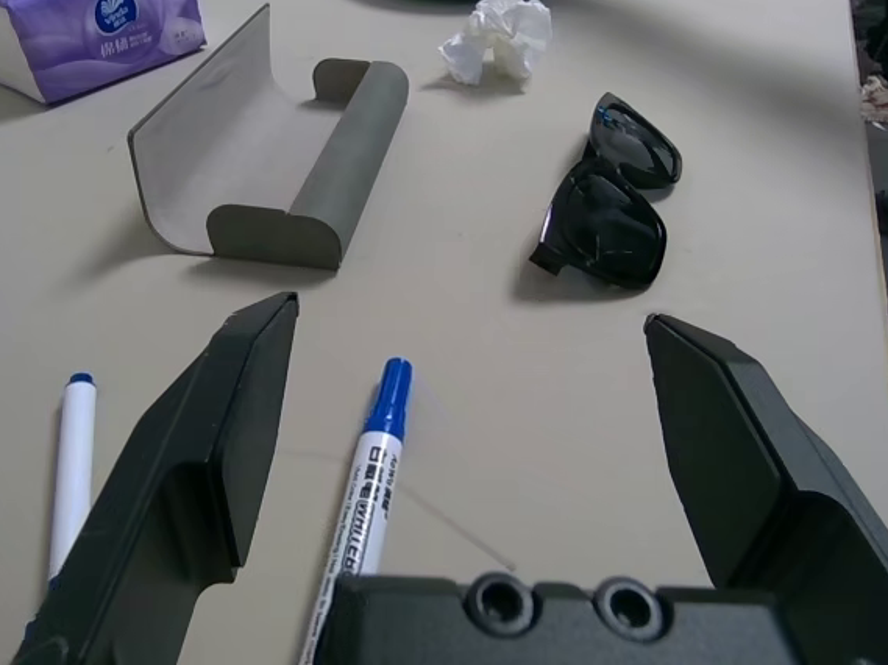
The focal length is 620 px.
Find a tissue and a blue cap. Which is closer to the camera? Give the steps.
Tissue: at (509, 25), depth: about 38.0 cm
Blue cap: at (389, 414), depth: about 20.2 cm
Compare the depths: 20.2 < 38.0
Closer to the camera: blue cap
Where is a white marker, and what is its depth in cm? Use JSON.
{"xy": [72, 473], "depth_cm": 19.1}
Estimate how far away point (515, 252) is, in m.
0.279
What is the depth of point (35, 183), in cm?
31.4
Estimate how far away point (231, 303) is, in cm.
25.3
